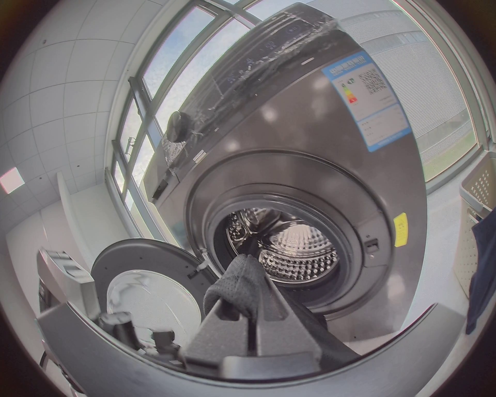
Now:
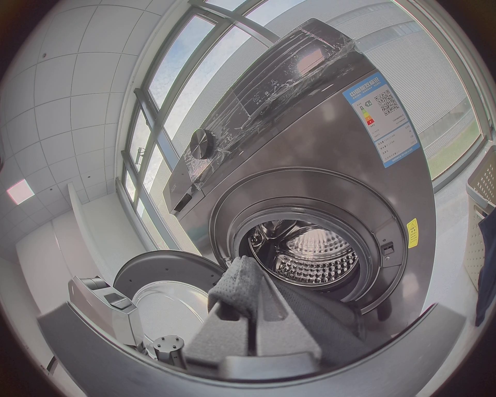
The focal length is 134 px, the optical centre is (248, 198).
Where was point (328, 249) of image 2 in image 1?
[313, 246]
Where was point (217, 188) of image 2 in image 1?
[192, 174]
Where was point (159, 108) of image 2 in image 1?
[152, 97]
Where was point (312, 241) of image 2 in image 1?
[296, 237]
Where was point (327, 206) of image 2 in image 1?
[305, 195]
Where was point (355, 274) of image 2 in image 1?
[336, 273]
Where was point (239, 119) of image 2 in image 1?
[213, 99]
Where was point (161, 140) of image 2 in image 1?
[152, 131]
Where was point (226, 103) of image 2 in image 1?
[203, 84]
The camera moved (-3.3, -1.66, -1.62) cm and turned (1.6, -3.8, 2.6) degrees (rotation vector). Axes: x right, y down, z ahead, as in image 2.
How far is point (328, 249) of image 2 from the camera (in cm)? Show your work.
Match in image 1: (313, 246)
Lens distortion: too large to triangulate
Depth by eye ~ 48.8 cm
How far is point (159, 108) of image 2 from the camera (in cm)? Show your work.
Match in image 1: (152, 97)
Lens distortion: too large to triangulate
Depth by eye ~ 138.6 cm
